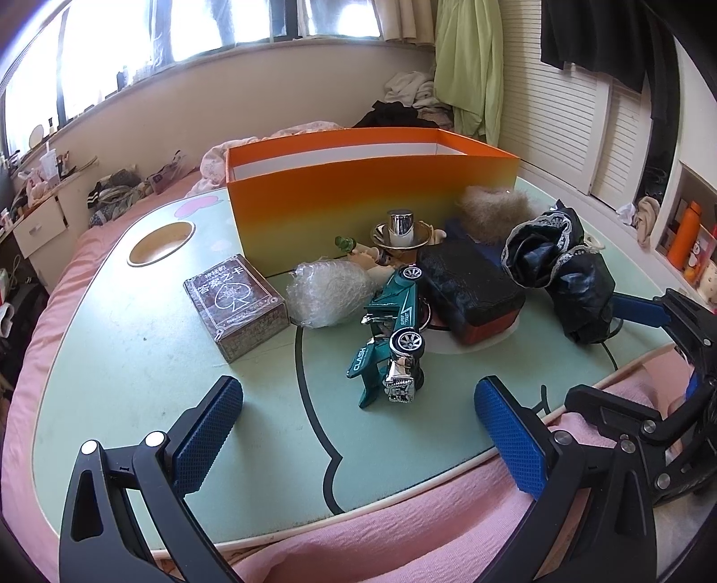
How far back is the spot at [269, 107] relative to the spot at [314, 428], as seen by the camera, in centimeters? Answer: Compared with the spot at [314, 428], the spot at [269, 107] is farther from the lens by 91 centimetres.
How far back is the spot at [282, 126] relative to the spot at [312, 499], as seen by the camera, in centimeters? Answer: Compared with the spot at [312, 499], the spot at [282, 126] is farther from the lens by 102 centimetres.
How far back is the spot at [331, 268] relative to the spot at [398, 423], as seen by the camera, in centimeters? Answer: Compared with the spot at [398, 423], the spot at [331, 268] is farther from the lens by 2 centimetres.
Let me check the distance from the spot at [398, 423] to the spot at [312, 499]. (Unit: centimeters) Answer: A string stretched from the spot at [398, 423] to the spot at [312, 499] would measure 5 centimetres.
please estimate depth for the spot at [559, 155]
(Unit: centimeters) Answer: From where the picture was taken, the spot at [559, 155] is about 70 centimetres away.
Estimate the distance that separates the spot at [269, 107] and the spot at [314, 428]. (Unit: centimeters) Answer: The estimated distance from the spot at [314, 428] to the spot at [269, 107] is 138 centimetres.
